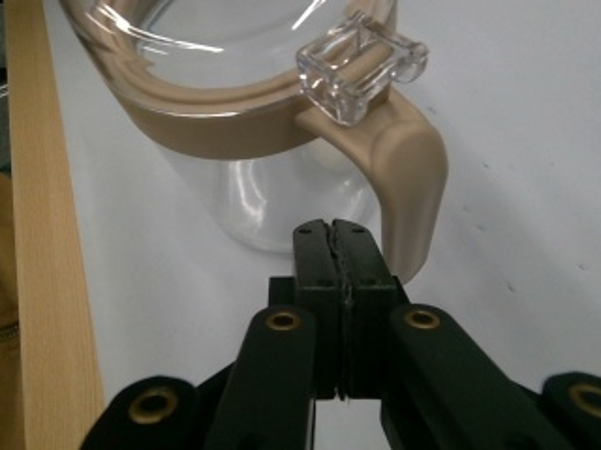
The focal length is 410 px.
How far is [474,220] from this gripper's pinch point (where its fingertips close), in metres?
0.086

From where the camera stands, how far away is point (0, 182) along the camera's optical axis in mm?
228

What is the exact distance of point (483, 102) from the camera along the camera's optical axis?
191 mm

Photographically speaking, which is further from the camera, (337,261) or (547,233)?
(547,233)

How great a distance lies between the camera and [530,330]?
0.490 feet

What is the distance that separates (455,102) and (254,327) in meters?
0.166

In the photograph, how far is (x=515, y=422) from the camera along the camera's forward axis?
0.049 m

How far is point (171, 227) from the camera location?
187 mm

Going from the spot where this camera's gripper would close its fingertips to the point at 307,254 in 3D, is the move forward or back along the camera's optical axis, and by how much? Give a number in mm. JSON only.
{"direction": "back", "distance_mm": 20}

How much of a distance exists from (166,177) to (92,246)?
1.85 inches

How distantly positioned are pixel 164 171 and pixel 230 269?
6.4 centimetres

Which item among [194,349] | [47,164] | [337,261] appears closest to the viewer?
[337,261]

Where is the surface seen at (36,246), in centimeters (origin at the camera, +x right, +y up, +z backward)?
(-12.8, -1.0, -19.4)

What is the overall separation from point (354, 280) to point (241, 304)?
0.319 ft

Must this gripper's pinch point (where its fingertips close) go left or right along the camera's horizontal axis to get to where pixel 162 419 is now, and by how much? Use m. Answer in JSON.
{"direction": "left", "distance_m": 0.025}

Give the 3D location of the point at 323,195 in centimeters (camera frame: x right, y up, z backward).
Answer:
(1.0, 1.3, -18.1)

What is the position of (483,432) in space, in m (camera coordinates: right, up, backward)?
(0.021, -0.024, -0.047)

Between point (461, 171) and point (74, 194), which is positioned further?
point (74, 194)

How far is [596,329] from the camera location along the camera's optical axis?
0.483 feet

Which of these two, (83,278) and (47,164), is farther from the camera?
(47,164)

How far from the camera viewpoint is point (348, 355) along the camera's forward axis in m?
0.079

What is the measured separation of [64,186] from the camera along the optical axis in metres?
0.206

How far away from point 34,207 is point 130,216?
55 mm

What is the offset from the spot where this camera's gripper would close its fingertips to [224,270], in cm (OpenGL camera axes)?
(-4.0, -1.3, -6.2)

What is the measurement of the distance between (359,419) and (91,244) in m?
0.140

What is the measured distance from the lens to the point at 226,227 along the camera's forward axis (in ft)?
0.599

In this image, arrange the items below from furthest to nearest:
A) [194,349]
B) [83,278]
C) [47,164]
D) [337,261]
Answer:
[47,164] > [83,278] > [194,349] > [337,261]
